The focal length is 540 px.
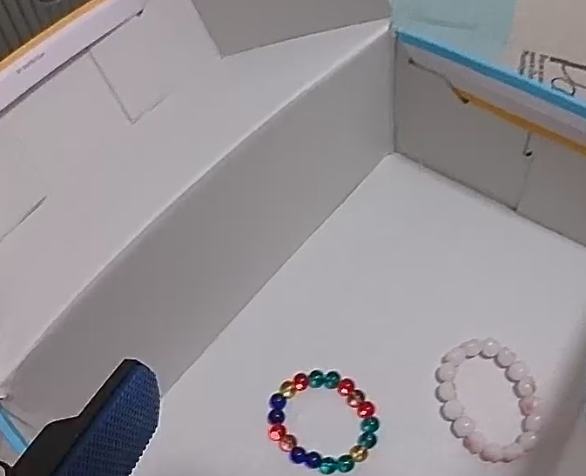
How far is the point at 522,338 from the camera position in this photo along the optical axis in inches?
12.57

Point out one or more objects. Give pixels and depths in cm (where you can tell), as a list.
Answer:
- pale pink bead bracelet (488,399)
- multicoloured bead bracelet (325,421)
- open white cardboard box (290,137): 31.3 cm

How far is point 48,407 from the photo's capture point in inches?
9.70

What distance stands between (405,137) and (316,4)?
0.125 meters

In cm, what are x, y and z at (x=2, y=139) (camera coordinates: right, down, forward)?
(-24.6, -7.8, 39.6)

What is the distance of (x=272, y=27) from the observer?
432 mm

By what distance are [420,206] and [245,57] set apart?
0.212 meters

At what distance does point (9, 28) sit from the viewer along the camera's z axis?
49.8cm

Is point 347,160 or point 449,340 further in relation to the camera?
point 347,160

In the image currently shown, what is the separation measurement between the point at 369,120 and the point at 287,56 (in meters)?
0.078

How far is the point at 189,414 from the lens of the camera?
31.9 cm

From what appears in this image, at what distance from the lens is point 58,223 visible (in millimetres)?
409

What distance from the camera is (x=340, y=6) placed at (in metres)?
0.362

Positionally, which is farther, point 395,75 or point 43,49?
point 43,49

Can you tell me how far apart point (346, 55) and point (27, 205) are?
0.956ft

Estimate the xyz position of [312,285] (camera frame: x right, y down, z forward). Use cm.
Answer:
(1.3, 3.3, 36.5)

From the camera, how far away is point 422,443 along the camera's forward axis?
0.948 ft

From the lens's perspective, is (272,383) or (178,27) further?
(178,27)
